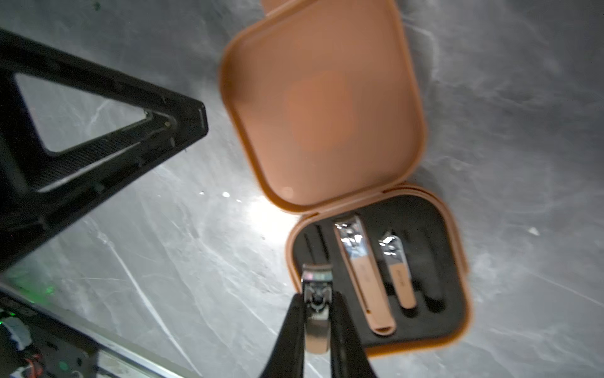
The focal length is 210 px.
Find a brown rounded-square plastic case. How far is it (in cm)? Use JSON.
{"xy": [321, 100], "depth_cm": 12.8}
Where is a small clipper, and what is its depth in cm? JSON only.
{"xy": [391, 244], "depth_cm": 13.7}
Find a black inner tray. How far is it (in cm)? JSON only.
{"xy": [405, 214], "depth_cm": 13.2}
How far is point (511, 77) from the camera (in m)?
0.122
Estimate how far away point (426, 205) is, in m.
0.129
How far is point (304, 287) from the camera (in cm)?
8.9
